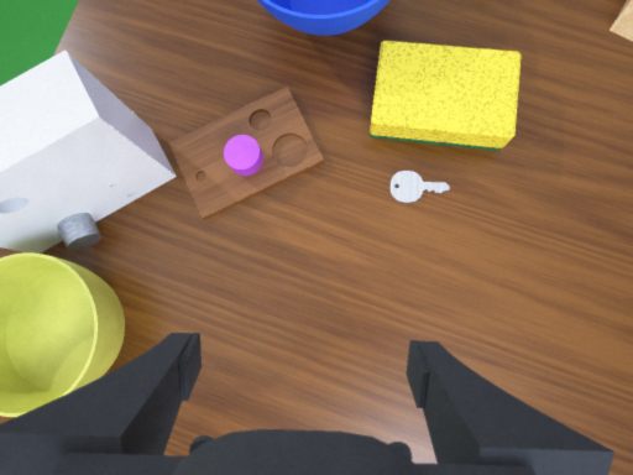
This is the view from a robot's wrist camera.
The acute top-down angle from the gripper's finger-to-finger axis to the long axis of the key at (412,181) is 1°.
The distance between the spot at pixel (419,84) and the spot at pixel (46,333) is 14.2 inches.
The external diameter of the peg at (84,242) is 1.1 inches.
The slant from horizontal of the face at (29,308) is 0°.
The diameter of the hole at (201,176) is 0.4 inches.
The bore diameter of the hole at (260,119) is 0.8 inches.
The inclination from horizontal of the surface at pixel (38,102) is 0°.
